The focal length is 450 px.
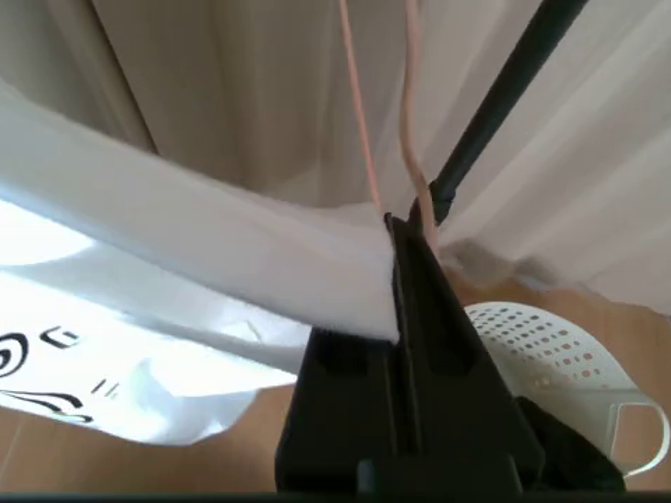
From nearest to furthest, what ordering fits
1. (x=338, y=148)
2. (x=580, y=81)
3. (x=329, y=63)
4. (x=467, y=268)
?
1. (x=580, y=81)
2. (x=329, y=63)
3. (x=338, y=148)
4. (x=467, y=268)

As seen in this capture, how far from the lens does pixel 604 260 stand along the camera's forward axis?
1.108 meters

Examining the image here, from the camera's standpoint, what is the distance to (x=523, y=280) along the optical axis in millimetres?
1323

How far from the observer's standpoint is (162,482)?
41.35 inches

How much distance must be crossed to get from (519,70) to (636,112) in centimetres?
51.2

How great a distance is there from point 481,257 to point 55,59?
102.7 centimetres

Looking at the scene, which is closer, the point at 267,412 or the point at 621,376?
the point at 621,376

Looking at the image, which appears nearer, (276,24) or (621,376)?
(276,24)

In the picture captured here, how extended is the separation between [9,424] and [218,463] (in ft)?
1.619

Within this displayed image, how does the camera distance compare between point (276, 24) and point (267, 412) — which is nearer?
point (276, 24)

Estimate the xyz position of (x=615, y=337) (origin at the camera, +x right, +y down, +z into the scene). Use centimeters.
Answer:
(83.4, 25.6, 132.5)

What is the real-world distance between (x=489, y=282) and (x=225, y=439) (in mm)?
821

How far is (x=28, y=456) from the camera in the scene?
1044 mm

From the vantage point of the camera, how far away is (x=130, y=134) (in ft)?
2.558

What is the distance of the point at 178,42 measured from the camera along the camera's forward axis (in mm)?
648

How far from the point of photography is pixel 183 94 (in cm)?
73.8

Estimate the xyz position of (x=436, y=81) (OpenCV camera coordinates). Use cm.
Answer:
(14.7, -24.6, 65.6)

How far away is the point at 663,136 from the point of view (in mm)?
652

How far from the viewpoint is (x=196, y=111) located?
2.578 feet

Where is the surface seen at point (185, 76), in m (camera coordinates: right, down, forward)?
(-0.232, -0.271, 0.707)

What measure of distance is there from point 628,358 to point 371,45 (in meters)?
1.221

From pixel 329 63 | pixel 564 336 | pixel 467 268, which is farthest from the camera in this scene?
pixel 467 268

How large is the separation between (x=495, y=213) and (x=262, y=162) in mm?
518
